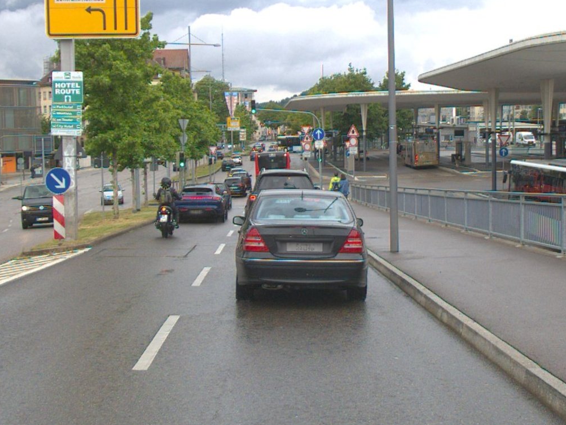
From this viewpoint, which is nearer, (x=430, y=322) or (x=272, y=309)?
(x=430, y=322)

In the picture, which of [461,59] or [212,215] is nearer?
[212,215]

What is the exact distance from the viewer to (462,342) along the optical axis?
880 centimetres

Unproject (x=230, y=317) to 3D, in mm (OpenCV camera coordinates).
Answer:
(-587, 1125, 10279)

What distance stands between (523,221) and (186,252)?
710 cm

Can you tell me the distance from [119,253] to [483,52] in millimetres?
28048

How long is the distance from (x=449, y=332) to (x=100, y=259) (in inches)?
404

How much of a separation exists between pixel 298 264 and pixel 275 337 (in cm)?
181

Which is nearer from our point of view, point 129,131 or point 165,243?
point 165,243

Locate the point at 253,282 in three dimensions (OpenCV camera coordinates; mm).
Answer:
(-352, 791, 10923)

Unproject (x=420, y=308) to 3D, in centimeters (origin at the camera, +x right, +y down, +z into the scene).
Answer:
(167, 111, 1117)

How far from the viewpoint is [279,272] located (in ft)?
35.3

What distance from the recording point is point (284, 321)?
10094 mm

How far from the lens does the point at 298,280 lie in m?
10.7

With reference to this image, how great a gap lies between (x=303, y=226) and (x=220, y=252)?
29.6 feet

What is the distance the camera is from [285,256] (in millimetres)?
10737

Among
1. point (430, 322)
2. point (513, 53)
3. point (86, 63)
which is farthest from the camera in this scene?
point (513, 53)

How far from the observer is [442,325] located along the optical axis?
34.0 ft

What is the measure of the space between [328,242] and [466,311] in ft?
6.40

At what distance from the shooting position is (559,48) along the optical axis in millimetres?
34429

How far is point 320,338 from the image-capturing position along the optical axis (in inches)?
353

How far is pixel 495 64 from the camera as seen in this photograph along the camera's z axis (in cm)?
4262

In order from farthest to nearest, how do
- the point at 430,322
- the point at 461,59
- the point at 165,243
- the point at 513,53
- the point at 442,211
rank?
the point at 461,59
the point at 513,53
the point at 442,211
the point at 165,243
the point at 430,322
